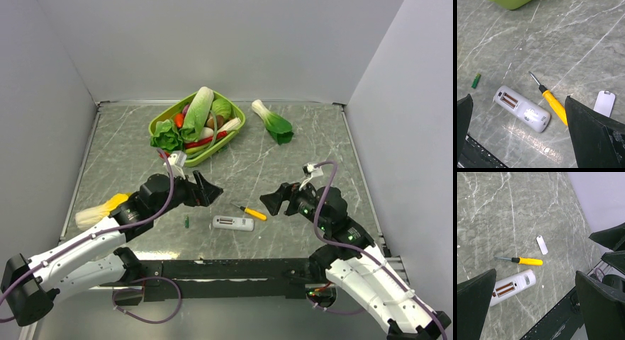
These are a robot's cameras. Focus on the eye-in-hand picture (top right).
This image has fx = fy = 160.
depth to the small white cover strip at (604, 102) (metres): 0.28
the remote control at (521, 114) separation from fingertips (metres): 0.19
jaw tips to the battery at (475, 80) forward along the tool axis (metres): 0.21
